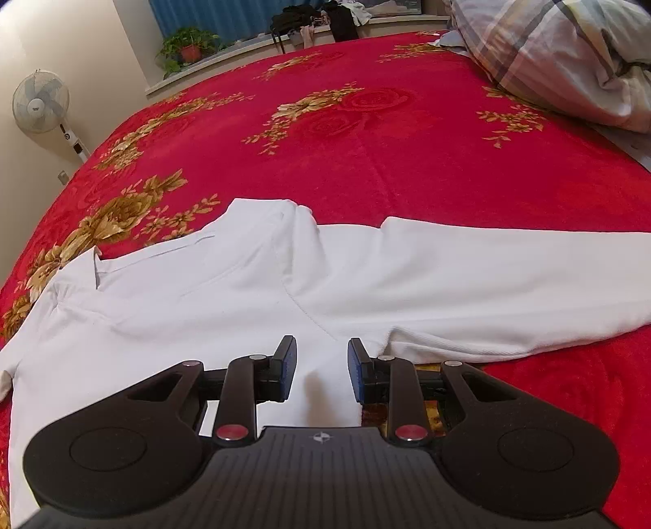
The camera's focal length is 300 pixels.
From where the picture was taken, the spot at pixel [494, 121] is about 42 cm away.
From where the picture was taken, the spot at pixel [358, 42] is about 103 cm away.
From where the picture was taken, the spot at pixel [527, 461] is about 4 cm away.
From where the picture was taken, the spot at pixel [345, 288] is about 24 cm away.
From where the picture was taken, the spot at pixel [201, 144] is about 56 cm away.
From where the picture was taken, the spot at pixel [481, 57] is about 49 cm away.
